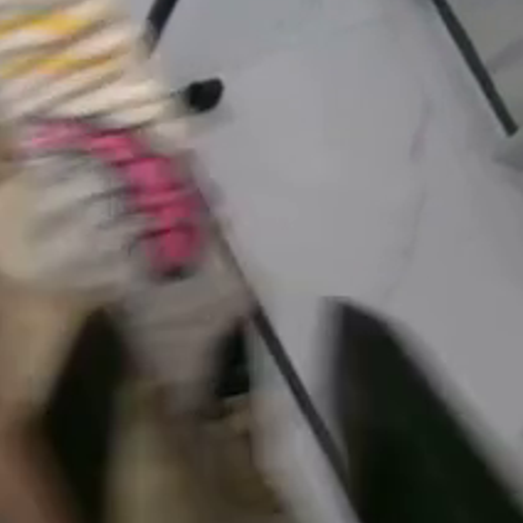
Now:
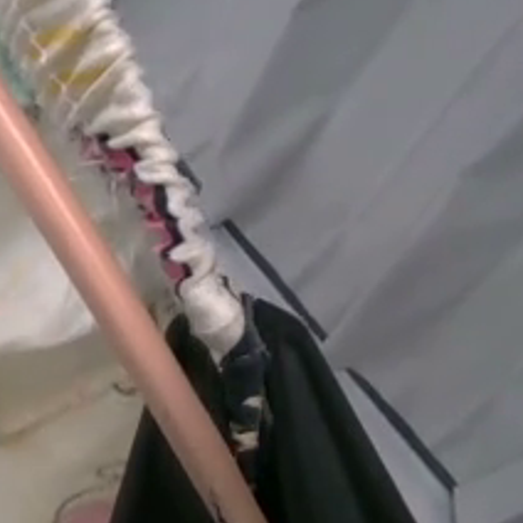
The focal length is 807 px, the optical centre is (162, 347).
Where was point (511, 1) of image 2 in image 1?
out of view
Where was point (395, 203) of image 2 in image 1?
out of view
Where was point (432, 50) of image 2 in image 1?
out of view
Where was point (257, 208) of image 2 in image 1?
out of view
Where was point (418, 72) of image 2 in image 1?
out of view
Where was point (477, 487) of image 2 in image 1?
out of view
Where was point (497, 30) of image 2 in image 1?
out of view
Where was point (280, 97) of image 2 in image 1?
out of view
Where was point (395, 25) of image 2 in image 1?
out of view
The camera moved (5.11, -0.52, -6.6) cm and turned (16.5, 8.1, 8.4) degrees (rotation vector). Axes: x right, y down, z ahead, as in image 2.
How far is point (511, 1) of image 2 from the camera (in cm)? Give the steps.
In image 1: out of view, so can't triangulate
Depth by eye ≈ 109.2 cm
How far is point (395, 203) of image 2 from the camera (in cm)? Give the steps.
In image 1: out of view, so can't triangulate
Depth by eye ≈ 135.8 cm
